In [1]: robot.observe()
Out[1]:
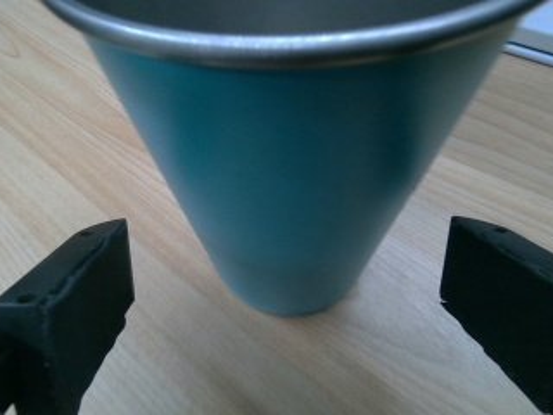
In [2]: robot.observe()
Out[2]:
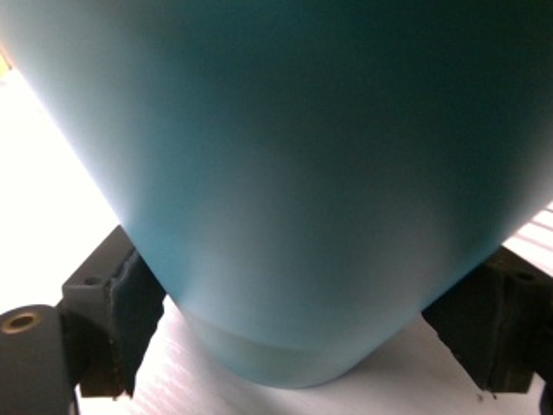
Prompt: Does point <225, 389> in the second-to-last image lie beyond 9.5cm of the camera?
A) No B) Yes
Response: B)

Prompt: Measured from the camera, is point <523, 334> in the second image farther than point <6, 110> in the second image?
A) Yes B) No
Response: B)

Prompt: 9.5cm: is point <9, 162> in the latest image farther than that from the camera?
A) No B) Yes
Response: B)

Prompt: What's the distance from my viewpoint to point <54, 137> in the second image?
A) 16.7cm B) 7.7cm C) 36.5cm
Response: A)

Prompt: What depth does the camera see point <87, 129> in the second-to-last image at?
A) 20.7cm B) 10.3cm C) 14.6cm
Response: A)

